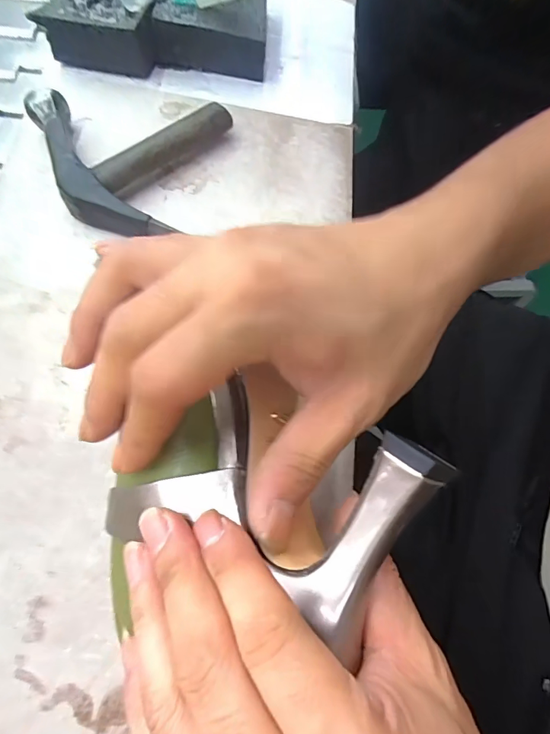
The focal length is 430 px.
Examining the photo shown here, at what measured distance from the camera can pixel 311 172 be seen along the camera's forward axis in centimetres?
32.8

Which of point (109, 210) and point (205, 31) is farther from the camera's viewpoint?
point (205, 31)

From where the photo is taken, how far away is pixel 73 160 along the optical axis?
293 mm

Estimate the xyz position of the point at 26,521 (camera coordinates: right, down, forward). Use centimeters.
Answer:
(-12.8, 8.1, 22.4)

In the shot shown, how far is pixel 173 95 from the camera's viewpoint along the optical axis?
0.36 m

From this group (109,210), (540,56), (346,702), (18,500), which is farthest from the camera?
(540,56)

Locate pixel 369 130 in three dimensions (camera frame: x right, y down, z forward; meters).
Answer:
(0.167, -0.408, 0.765)

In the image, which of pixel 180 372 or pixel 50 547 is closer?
pixel 180 372

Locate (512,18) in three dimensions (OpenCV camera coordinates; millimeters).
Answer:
(312, -454, 576)

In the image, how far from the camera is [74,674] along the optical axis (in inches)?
7.66

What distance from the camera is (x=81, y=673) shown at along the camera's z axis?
0.20 metres

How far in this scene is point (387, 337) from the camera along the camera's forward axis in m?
0.15

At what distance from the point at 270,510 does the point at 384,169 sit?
848 mm

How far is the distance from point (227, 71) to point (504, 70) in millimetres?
519

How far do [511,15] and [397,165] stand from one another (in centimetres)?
28.5

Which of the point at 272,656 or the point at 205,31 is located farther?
the point at 205,31

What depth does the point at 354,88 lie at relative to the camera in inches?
15.12

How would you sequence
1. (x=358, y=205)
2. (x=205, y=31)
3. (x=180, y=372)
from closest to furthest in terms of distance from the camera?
(x=180, y=372) → (x=205, y=31) → (x=358, y=205)

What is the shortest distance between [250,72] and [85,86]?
13.3 cm

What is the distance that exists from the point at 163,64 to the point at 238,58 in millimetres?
64

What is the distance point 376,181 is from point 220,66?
1.885ft

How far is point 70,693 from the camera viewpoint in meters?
0.19

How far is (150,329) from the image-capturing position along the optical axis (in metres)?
0.15
